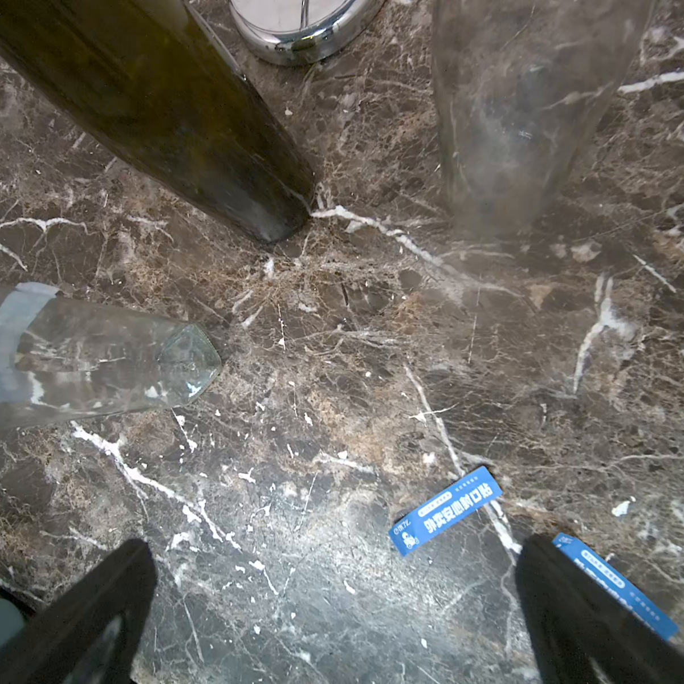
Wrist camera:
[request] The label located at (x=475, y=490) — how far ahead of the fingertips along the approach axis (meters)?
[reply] 0.122 m
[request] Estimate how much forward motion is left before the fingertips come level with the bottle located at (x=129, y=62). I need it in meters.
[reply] 0.113 m
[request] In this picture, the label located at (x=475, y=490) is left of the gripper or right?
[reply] Right
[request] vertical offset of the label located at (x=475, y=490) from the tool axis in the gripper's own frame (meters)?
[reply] 0.107 m down
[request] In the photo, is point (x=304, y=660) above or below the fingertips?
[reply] Below
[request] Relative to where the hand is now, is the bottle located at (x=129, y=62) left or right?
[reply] Left
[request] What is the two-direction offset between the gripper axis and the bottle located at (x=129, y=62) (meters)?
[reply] 0.081 m to the left, then 0.111 m up
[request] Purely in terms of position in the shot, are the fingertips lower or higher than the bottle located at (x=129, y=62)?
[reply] Lower
